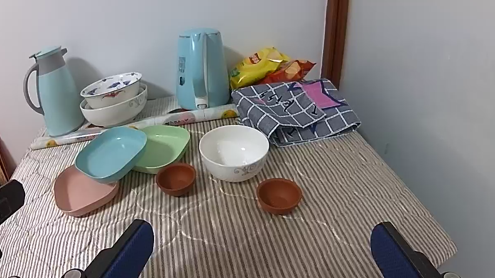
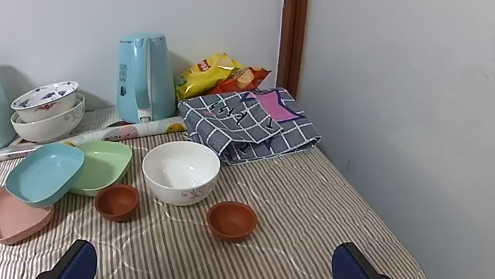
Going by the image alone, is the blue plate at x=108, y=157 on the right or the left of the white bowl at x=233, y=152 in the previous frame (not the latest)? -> Left.
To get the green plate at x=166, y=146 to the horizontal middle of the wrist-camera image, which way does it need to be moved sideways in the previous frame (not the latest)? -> Right.
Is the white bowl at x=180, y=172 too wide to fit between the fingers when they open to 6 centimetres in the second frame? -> Yes.
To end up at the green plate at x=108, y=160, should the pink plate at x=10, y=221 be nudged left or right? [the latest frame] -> Right.
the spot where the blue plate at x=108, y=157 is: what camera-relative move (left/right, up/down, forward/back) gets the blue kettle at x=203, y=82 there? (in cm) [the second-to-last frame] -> Left by 17.4 centimetres, down by 16.7 centimetres, back by 11.0 centimetres.
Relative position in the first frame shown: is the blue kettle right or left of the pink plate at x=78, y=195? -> Right.
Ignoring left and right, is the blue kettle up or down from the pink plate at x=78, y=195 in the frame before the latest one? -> Up.
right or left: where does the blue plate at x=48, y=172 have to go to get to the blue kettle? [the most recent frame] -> Right.
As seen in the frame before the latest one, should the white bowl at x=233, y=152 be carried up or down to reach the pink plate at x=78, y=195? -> Down.
